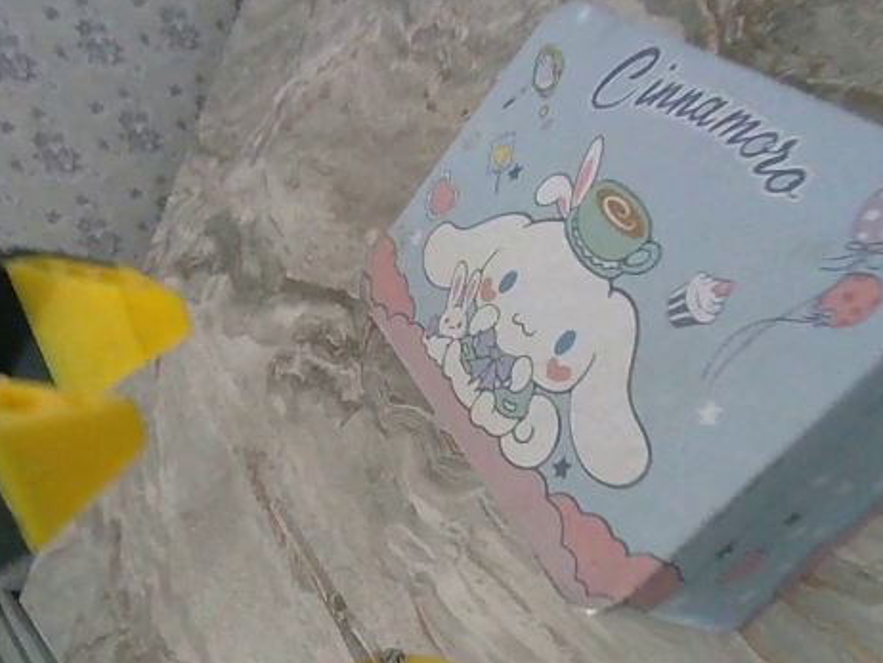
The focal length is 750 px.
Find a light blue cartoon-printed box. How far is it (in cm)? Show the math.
Location: (681, 295)
Endpoints: (528, 538), (840, 110)
Size in pixels = √((840 − 528)² + (538 − 110)²) = 530 px
True size ≈ 12.6 cm
Depth = focal length × true size / size in pixels = 750 × 12.6 / 530 = 17.8 cm
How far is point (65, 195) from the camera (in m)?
0.72
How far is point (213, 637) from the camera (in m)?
0.44
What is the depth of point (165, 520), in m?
0.53
